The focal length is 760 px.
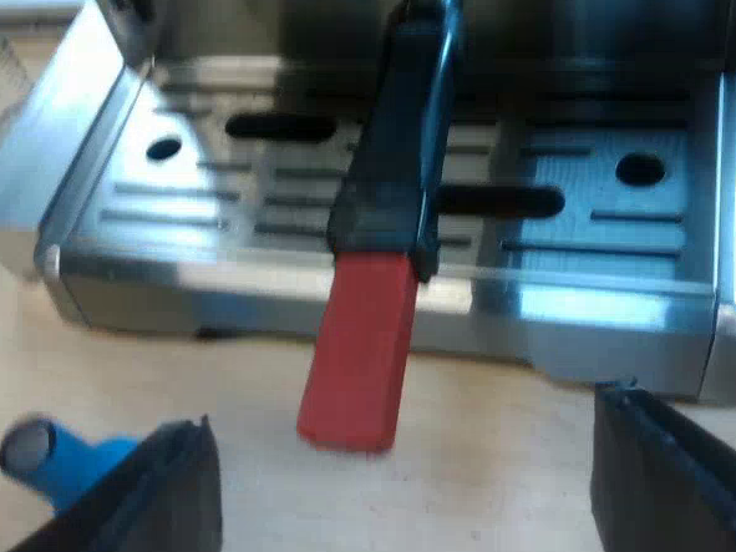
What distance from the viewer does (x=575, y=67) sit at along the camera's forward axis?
34.0 cm

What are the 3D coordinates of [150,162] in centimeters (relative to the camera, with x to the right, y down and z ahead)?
(-10.5, -5.5, 37.4)

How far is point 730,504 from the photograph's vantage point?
0.254 feet

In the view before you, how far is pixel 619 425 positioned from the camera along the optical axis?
0.349 feet

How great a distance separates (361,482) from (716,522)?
25.7 centimetres

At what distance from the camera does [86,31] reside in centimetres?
45.2

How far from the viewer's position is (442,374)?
34.1 centimetres

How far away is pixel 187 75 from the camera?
1.313 feet

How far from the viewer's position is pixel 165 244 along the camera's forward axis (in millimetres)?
344

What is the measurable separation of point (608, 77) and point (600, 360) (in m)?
0.127

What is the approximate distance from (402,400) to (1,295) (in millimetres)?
239

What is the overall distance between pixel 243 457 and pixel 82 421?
0.088m

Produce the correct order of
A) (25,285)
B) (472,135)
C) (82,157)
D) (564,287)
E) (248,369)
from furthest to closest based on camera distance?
(25,285) > (82,157) > (248,369) > (472,135) > (564,287)

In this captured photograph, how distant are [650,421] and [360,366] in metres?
0.086

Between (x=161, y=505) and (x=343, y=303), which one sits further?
(x=343, y=303)

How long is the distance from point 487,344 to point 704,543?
22.8cm

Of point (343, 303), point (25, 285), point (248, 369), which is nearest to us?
point (343, 303)

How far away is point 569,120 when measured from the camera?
0.326 metres

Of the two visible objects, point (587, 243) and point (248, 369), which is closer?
point (587, 243)

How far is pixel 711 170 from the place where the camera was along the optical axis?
297 mm

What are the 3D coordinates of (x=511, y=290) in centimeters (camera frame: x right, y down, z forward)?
(5.5, 0.6, 29.1)

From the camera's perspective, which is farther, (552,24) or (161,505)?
(552,24)

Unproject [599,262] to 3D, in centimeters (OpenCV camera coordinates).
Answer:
(8.8, -0.5, 28.7)
